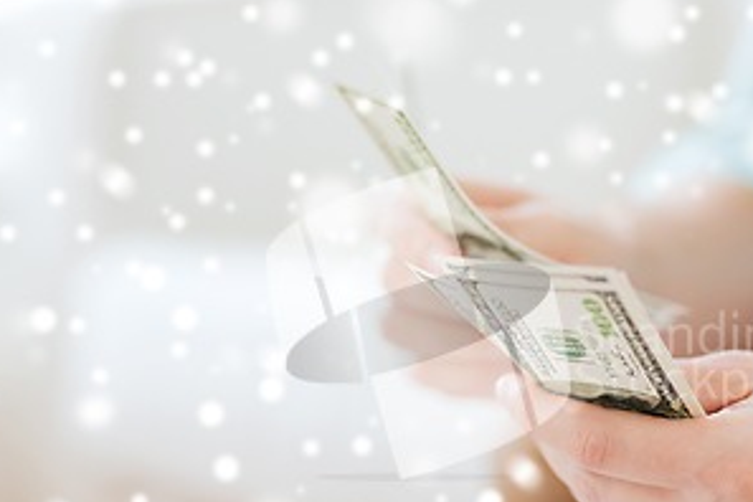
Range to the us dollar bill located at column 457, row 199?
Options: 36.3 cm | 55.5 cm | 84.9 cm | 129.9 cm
84.9 cm
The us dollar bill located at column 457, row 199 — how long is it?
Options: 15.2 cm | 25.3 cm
15.2 cm
